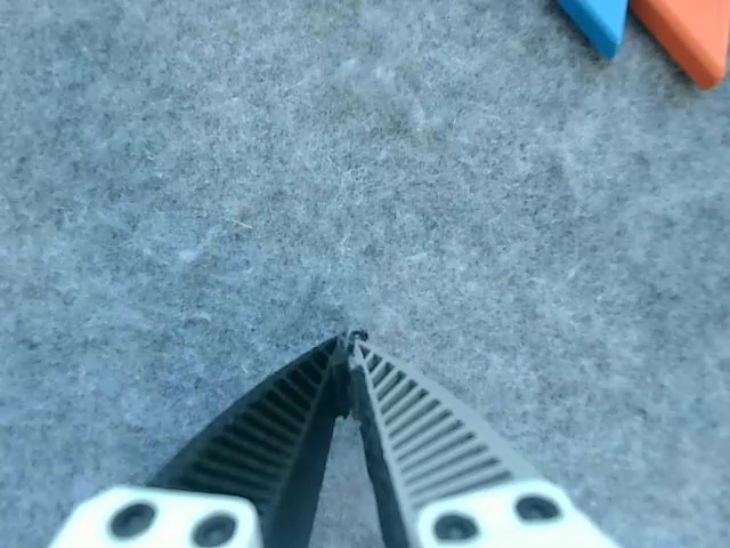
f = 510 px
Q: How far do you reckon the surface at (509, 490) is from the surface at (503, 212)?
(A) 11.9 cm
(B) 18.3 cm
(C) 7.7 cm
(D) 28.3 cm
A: (C)
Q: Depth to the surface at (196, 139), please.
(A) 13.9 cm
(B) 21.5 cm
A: (A)
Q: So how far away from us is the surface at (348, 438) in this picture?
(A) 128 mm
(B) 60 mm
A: (A)
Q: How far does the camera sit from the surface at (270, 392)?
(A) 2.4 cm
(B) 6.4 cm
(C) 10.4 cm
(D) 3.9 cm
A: (C)
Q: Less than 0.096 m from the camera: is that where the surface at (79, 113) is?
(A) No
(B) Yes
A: (A)
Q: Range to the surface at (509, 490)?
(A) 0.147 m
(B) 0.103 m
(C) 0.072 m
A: (C)
